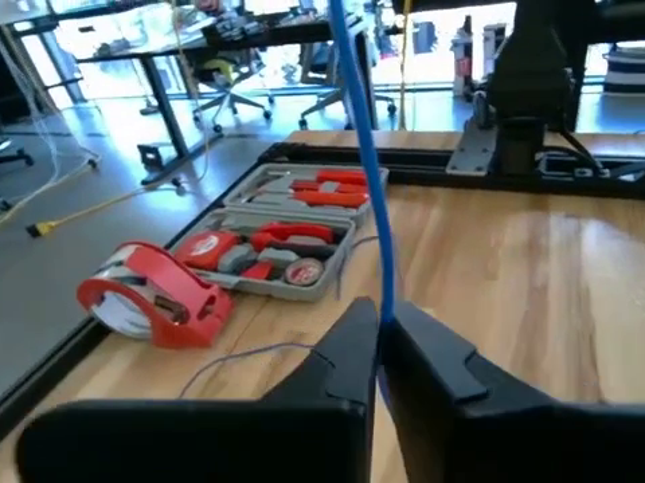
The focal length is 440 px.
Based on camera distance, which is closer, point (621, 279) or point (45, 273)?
point (621, 279)

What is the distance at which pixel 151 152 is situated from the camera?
3.208m

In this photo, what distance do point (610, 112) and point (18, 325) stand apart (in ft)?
10.435

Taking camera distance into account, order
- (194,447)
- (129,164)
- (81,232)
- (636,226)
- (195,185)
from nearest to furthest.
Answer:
(194,447), (636,226), (81,232), (195,185), (129,164)

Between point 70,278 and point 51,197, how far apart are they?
3.937 feet

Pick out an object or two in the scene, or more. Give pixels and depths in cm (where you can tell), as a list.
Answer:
- single strand (387, 269)
- red tape roll (157, 295): 39.5 cm

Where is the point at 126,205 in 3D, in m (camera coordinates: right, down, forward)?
(-1.206, -0.220, 2.688)

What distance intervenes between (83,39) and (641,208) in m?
2.865

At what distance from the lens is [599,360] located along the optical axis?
0.328 meters

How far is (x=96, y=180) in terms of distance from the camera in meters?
3.134

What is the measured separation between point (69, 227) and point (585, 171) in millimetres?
2735

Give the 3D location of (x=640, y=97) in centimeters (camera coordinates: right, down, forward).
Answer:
(188.0, -85.6, 252.3)

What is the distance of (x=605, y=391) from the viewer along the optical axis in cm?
30.7

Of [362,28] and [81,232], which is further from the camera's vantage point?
[81,232]

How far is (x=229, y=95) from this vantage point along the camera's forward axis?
138.57 inches

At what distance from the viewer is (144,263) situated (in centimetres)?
39.7

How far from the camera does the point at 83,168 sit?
131.84 inches

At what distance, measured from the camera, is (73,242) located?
2414 millimetres
